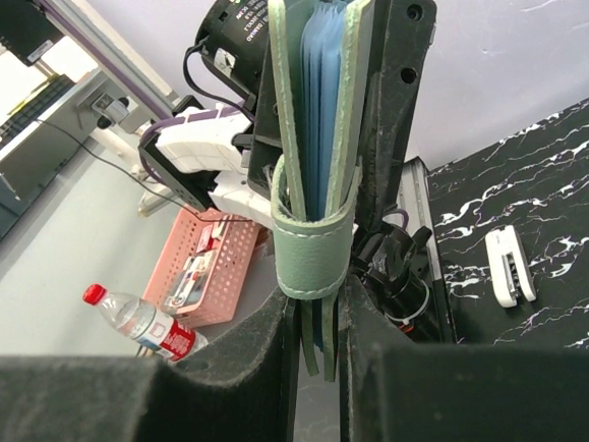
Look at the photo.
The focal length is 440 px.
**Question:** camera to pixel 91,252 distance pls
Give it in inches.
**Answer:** 101.6 inches

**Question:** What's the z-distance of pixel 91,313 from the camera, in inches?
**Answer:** 95.3 inches

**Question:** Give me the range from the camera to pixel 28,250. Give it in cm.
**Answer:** 232.2 centimetres

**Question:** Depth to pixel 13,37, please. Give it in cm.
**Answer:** 79.9 centimetres

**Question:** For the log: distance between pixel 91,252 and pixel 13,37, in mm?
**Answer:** 1958 millimetres

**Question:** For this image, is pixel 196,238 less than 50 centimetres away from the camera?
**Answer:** No

